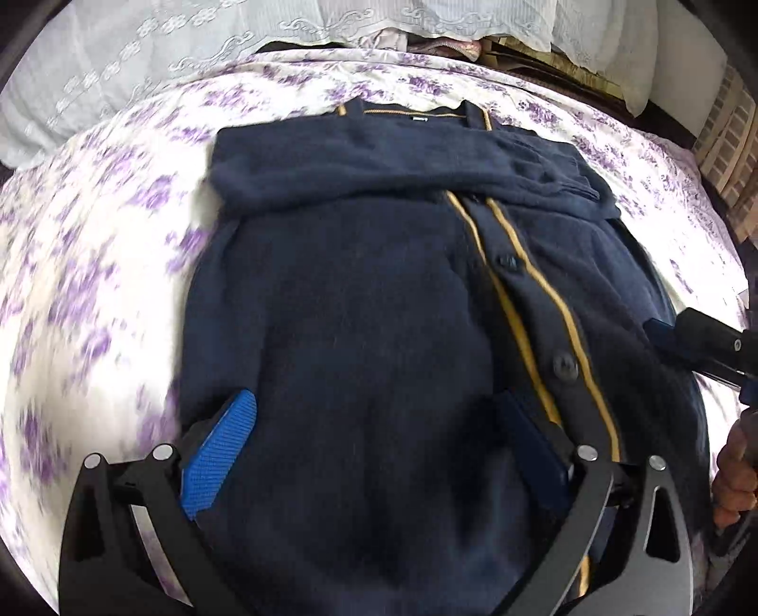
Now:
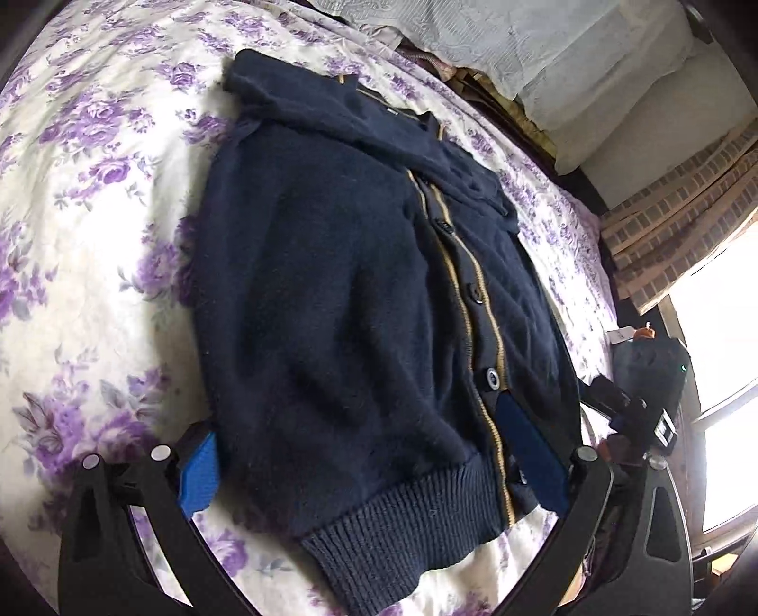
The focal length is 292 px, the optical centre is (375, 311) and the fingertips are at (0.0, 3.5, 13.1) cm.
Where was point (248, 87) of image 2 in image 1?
[226, 178]
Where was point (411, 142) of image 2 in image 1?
[450, 151]
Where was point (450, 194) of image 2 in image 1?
[517, 202]
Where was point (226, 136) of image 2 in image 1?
[205, 252]
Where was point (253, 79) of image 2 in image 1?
[232, 163]
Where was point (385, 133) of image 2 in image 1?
[409, 157]
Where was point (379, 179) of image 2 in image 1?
[404, 233]
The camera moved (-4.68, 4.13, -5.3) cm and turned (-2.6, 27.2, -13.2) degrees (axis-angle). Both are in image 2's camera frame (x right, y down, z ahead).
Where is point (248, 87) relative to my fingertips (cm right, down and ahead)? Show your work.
Same point in image 1: (226, 178)
Lens distortion: noticeable, but triangulation still works here
With the camera's turn undone = (226, 178) rotated by (2.6, -27.2, 13.2) degrees = (28, 25)
Parallax in x = 28 - 248 = -220 px
Pixels from centre = 28 - 375 = -347 px
Depth = (focal length * move right - pixels from centre * move ahead) / parallax = (292 * (-4.68) - (-347) * (-5.3)) / (-220) = (-1366.56 - 1839.1) / (-220) = -3205.66 / (-220) = 14.6 cm
Right of the camera: about -8.9 cm
Down from the camera: about -15.8 cm
Offset = (right, down, depth) - fingertips = (-8.9, -15.8, 14.6) - (0.0, 3.5, 13.1) = (-8.9, -19.3, 1.5) cm
Between the fingers? no
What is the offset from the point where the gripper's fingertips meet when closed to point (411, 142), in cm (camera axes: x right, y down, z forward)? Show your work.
Same point in image 1: (450, 151)
Lens distortion: too large to triangulate
Depth by eye: about 25.4 cm
Right of the camera: about 3.7 cm
Down from the camera: about -16.8 cm
Offset = (right, down, depth) - fingertips = (3.7, -16.8, 25.4) - (0.0, 3.5, 13.1) = (3.7, -20.3, 12.3) cm
Between the fingers? no
